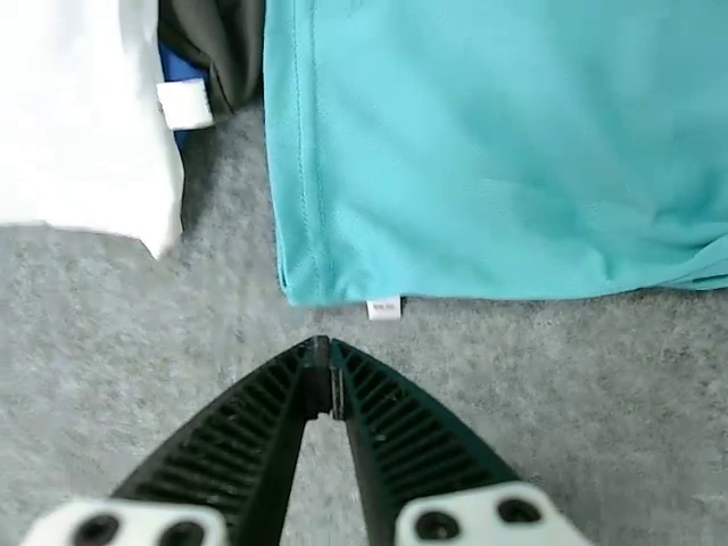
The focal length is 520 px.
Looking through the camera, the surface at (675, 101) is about 7.8 in away.
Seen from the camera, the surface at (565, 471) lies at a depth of 9.2 in.
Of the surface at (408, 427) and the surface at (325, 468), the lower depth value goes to the surface at (408, 427).
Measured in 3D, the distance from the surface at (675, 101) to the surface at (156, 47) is 7.5 in.
